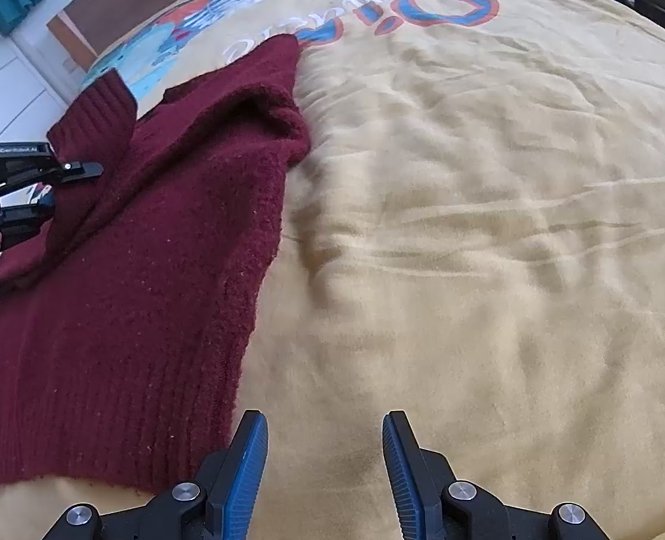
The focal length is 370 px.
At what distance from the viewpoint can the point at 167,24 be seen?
1090 mm

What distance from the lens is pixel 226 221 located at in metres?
0.217

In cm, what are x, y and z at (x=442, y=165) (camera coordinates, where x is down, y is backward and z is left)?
(-5.9, -19.2, -6.0)

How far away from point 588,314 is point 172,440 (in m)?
0.202

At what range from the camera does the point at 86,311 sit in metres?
0.242

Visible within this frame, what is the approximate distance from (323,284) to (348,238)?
1.10 inches

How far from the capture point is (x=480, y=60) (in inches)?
9.42

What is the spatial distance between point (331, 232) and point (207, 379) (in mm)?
98

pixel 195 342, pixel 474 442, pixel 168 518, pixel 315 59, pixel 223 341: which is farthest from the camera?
pixel 315 59

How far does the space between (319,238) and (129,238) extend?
0.168 meters

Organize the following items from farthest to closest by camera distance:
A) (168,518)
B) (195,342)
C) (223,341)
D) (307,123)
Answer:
1. (307,123)
2. (195,342)
3. (223,341)
4. (168,518)

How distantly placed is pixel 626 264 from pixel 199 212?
250 millimetres

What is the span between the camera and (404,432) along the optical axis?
0.095 meters

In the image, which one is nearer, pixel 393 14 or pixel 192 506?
pixel 192 506

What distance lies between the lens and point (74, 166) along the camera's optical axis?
0.269 meters

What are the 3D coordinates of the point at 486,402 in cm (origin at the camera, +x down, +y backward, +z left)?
(4.9, -12.7, -6.0)

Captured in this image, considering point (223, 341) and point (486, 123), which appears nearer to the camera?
point (223, 341)

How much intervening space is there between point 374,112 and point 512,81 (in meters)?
0.103

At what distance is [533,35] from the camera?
0.249 metres

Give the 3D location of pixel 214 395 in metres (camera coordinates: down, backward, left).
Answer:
(0.055, -0.152, 0.053)

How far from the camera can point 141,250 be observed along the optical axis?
24.8cm

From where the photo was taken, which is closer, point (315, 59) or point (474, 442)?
point (474, 442)

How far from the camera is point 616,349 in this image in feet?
0.376
